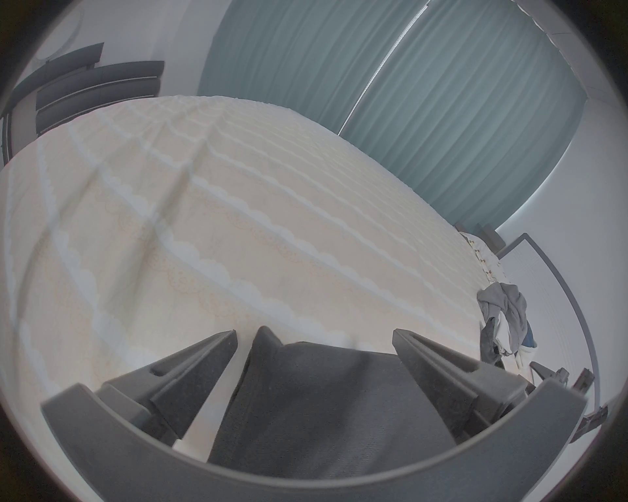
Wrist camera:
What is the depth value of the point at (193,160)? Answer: The camera is 6.8 in from the point at (193,160).
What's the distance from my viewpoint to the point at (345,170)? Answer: 16.9 in.
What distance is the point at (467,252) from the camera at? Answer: Approximately 29.3 in.
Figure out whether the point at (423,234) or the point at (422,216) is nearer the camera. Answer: The point at (423,234), by the look of it.
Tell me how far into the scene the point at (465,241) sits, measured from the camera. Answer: It's about 37.6 in away.
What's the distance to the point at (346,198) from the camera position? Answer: The point at (346,198) sits about 12.0 in away.
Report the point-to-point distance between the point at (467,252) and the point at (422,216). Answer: 19.3 in or so.
